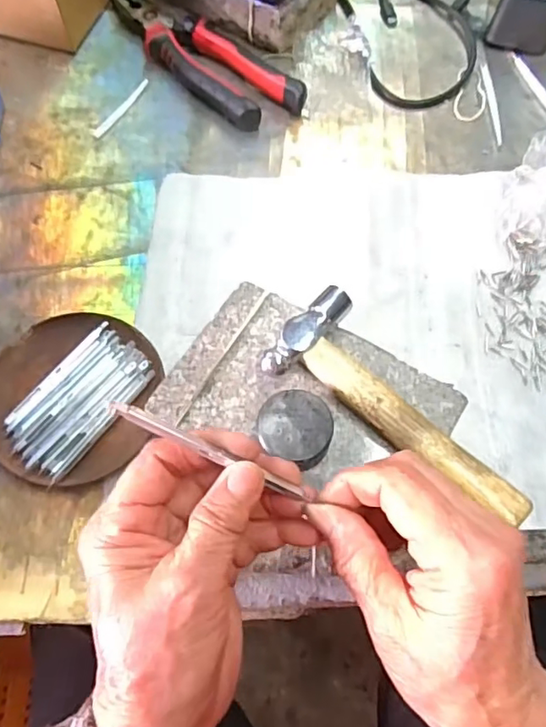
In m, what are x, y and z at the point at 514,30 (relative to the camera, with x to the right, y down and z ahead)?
(0.204, -0.282, 0.500)

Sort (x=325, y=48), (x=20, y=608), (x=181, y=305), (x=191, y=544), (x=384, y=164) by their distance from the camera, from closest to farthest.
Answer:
(x=191, y=544)
(x=20, y=608)
(x=181, y=305)
(x=384, y=164)
(x=325, y=48)

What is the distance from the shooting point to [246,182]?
448 mm

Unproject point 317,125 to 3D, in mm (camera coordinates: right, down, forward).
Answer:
(36, -193, 474)

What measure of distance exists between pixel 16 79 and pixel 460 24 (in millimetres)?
393

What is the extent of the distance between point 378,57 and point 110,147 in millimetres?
244

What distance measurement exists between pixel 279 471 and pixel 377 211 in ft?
0.828

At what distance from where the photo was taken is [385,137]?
1.552ft

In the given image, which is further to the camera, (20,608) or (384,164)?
(384,164)

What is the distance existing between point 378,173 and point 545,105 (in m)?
0.156

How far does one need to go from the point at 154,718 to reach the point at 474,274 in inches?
13.55

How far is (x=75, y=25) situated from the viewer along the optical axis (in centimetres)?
49.9

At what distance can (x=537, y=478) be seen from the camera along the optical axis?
359mm

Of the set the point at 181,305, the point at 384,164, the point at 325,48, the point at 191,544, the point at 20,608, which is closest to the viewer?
the point at 191,544

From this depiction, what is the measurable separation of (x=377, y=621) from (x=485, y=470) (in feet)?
0.337

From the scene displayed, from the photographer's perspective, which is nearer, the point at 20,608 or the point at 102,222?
the point at 20,608

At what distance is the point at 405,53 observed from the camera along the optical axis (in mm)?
515

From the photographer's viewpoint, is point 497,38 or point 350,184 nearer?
point 350,184

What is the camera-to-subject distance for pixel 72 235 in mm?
437

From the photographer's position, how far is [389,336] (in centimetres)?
39.6

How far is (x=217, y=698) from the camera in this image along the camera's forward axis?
8.73 inches

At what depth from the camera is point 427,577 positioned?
0.205m

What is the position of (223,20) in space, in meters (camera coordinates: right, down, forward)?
(-0.043, -0.300, 0.511)
